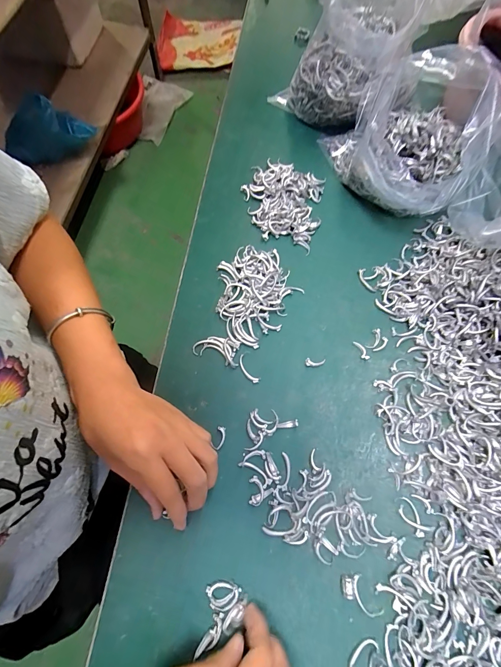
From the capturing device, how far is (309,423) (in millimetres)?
295

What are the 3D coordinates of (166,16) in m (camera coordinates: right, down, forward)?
(-0.422, -1.584, 1.675)

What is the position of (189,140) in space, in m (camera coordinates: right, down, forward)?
(-0.274, -0.869, 1.489)

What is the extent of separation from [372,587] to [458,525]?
8.9cm

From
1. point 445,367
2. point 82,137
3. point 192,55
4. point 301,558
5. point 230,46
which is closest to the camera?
point 301,558

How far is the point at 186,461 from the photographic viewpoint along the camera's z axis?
0.771 feet

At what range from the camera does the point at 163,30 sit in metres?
1.70

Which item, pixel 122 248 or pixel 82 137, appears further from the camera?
pixel 122 248

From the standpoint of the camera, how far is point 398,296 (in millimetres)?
347

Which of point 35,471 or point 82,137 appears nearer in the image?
point 35,471

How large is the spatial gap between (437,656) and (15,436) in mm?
330

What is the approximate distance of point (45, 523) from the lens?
9.95 inches

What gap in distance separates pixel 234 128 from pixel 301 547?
19.06 inches

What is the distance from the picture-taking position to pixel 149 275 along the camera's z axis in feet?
4.06

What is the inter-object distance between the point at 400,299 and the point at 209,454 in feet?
0.82

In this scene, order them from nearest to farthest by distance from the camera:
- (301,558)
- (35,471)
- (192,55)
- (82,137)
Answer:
(35,471) → (301,558) → (82,137) → (192,55)

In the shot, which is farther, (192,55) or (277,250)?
(192,55)

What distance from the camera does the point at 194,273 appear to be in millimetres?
350

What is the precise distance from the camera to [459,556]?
0.26 metres

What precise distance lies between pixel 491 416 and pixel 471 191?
270 mm

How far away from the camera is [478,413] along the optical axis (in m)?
0.30

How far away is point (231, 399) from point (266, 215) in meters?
0.21

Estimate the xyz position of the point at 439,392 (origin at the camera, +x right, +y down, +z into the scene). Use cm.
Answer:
(18.3, 5.7, 31.1)
